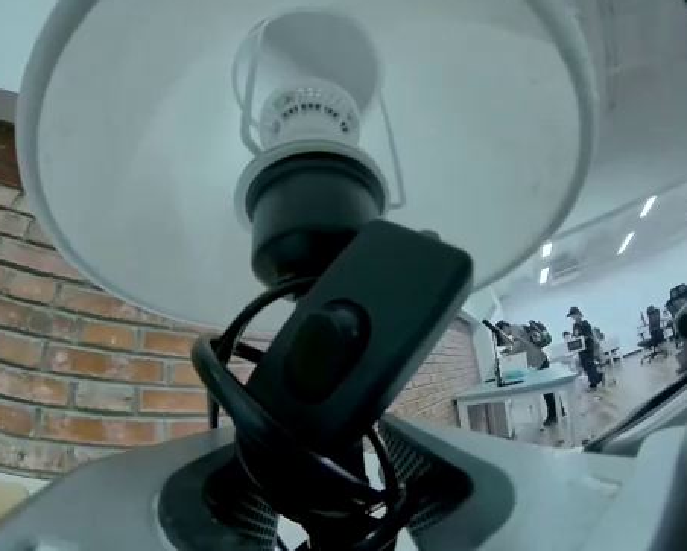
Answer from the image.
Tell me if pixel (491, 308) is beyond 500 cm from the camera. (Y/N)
N

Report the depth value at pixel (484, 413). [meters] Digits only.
1.922

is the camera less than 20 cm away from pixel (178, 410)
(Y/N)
N

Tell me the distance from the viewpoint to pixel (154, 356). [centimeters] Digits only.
35.9

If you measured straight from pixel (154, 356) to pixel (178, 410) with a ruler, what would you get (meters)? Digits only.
0.117

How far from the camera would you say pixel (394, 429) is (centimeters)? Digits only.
8.8

